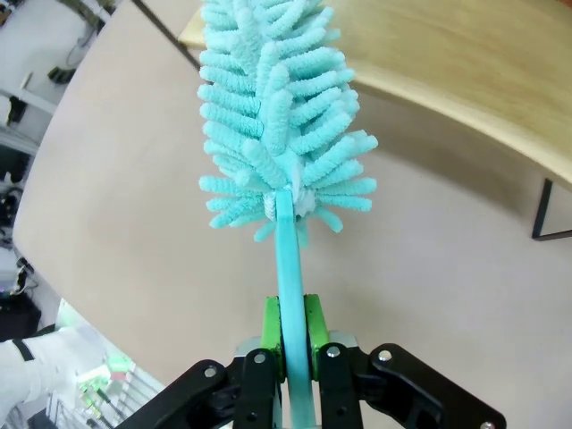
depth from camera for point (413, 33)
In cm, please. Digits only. 19
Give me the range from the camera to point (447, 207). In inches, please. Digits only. 13
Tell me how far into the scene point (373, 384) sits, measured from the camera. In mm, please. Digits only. 92
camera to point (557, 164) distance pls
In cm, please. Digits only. 16
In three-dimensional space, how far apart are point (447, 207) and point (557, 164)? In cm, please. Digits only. 17
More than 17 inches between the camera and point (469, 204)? no
